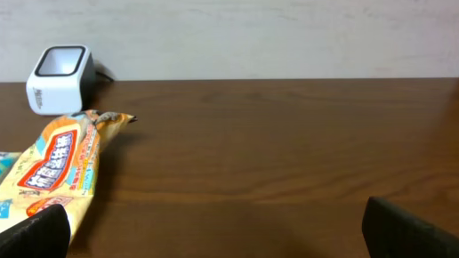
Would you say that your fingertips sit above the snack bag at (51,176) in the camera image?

No

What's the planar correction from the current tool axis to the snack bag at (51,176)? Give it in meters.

Left 0.171 meters, then down 0.109 meters

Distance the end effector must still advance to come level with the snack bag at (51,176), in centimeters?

Roughly 18.2 centimeters

